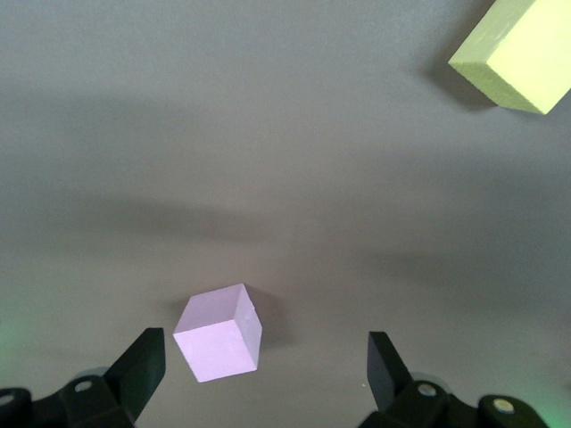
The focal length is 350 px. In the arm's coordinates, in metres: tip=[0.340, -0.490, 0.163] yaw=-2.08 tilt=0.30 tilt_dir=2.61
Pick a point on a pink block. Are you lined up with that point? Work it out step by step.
Pink block: pixel (219, 332)
Going straight down, the gripper lands at: (277, 215)
Gap right in the picture ~ -0.052 m
Gap up in the picture ~ -0.085 m
Picture right, in the arm's axes = (cos(yaw), sin(yaw)) = (cos(-2.08), sin(-2.08)) = (-0.487, -0.873)
Picture up, in the arm's axes = (-sin(yaw), cos(yaw)) = (0.873, -0.487)
Move = gap right * picture right + gap up * picture up = -0.052 * (-0.487, -0.873) + (-0.085) * (0.873, -0.487) = (-0.049, 0.087) m
New position = tip + move = (0.340, -0.490) + (-0.049, 0.087) = (0.291, -0.403) m
Distance to move = sqrt((-0.049)**2 + 0.087**2) = 0.100 m
Lined up (within 0.02 m)? 0.100 >= 0.02, so no
